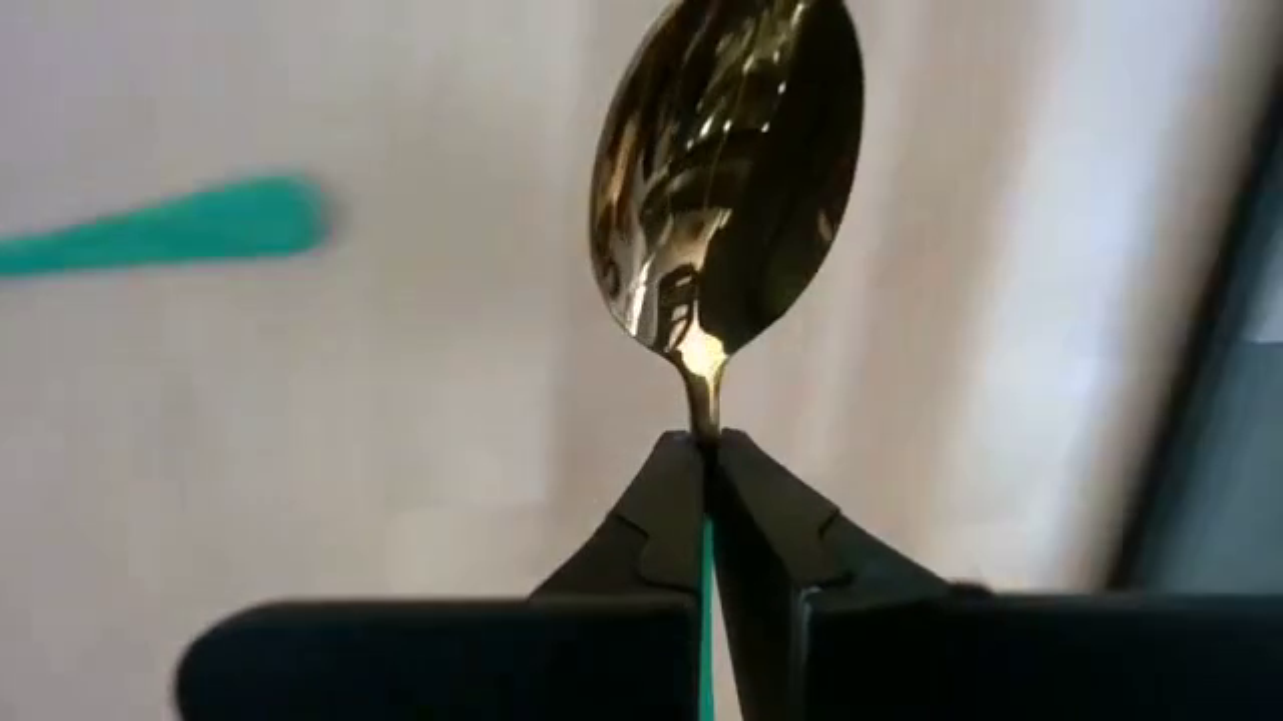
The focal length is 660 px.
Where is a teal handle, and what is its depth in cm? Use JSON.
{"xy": [251, 219], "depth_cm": 15.0}
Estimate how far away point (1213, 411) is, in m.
0.254
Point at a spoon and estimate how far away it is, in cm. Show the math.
Pixel: (728, 149)
Edges: (596, 164), (830, 242)
Size in the image = sqrt((830 - 596)**2 + (242 - 164)**2) = 247 px
True size ~ 3.7 cm
Depth = focal length * true size / size in the image = 660 * 3.7 / 247 = 9.9 cm
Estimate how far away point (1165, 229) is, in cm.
24.3
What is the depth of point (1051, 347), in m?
0.242
